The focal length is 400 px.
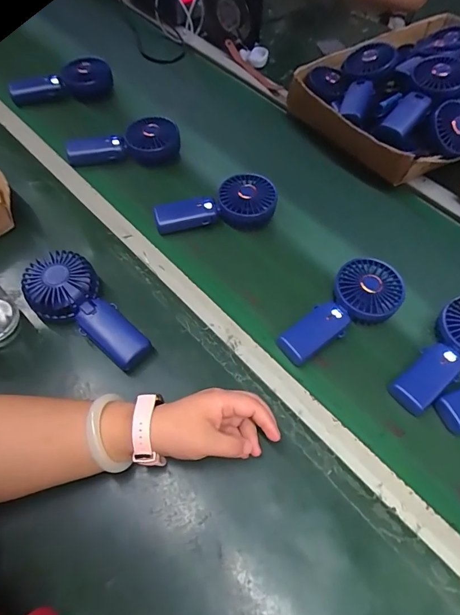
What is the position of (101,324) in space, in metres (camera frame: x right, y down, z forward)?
(-0.149, 0.019, 0.459)

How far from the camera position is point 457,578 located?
384 mm

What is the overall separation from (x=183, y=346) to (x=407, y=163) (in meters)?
0.46

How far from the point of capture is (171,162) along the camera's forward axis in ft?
2.02

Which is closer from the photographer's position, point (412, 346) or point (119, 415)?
point (119, 415)

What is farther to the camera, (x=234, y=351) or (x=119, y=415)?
(x=234, y=351)

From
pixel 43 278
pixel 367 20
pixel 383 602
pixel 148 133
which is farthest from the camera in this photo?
pixel 367 20

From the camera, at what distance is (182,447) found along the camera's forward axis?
372mm

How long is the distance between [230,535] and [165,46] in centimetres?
70.6

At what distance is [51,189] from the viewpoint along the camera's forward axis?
21.72 inches

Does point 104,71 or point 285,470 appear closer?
point 285,470

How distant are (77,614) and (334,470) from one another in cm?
27.4

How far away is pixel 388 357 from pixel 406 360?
22mm

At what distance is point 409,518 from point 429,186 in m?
0.52

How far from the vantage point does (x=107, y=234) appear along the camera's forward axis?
0.54m

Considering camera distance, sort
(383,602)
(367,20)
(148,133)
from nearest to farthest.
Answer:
(383,602), (148,133), (367,20)

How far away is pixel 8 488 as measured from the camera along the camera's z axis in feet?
1.19

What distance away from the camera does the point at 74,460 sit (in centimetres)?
37.0

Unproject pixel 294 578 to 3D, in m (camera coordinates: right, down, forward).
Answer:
(0.060, 0.251, 0.374)

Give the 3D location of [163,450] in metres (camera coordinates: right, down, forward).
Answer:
(-0.062, 0.134, 0.376)

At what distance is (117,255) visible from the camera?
524 millimetres

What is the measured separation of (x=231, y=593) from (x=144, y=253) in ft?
1.29

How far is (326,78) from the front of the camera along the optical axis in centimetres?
72.4
